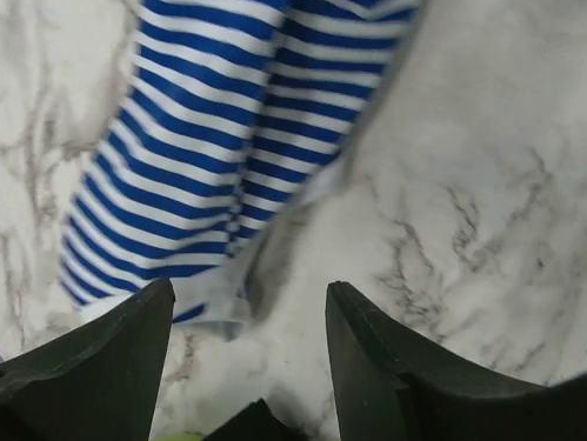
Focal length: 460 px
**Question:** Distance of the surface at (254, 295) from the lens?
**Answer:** 25.8 cm

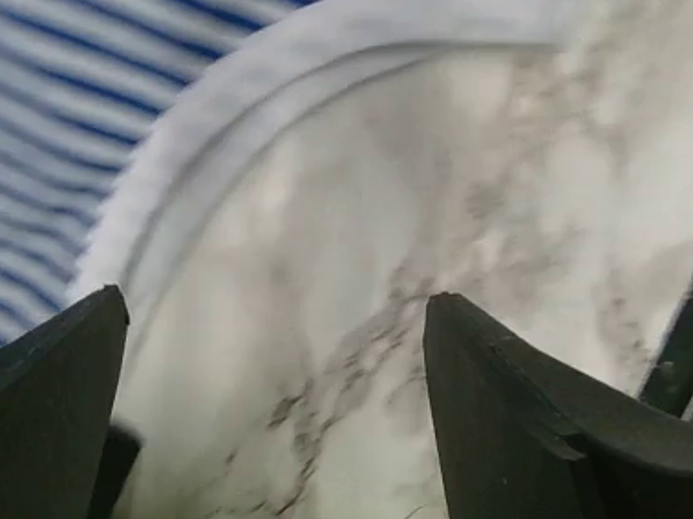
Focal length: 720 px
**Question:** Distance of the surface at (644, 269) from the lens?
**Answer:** 19.9 cm

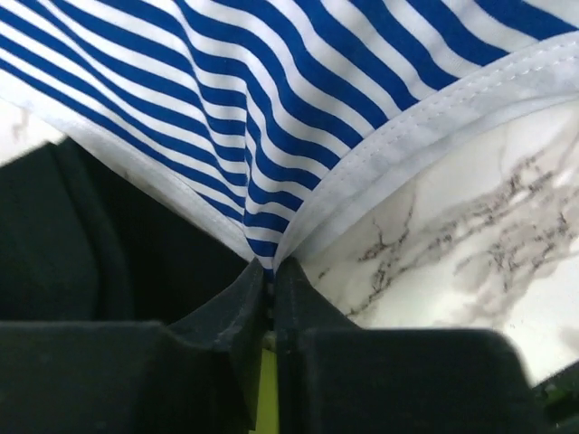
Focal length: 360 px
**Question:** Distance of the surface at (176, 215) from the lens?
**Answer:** 15.6 cm

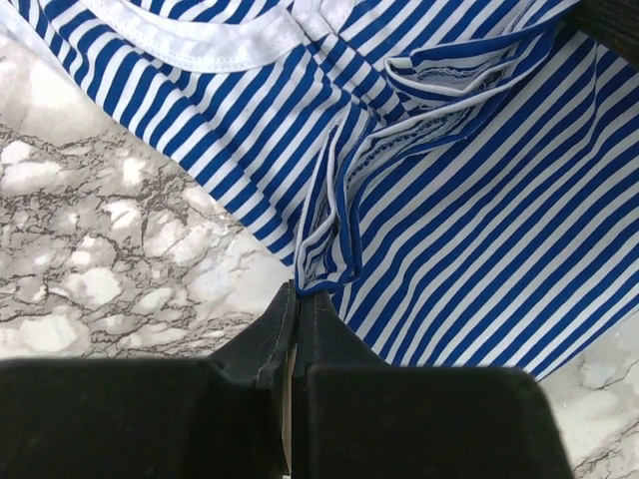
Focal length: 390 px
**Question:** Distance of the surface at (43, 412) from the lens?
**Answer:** 3.1 cm

